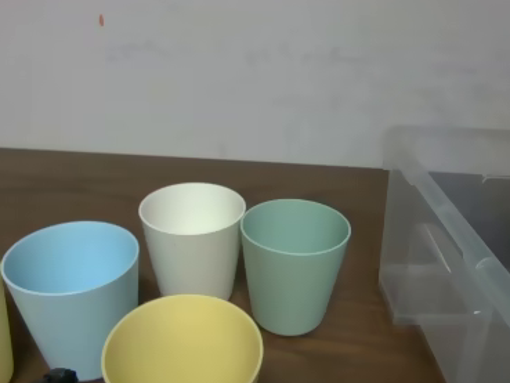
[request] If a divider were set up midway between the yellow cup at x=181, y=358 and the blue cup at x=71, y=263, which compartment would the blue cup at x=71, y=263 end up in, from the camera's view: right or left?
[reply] left
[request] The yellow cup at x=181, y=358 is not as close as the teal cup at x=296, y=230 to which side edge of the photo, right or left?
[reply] right
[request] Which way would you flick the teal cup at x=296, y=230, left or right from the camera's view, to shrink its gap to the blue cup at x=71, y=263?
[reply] left
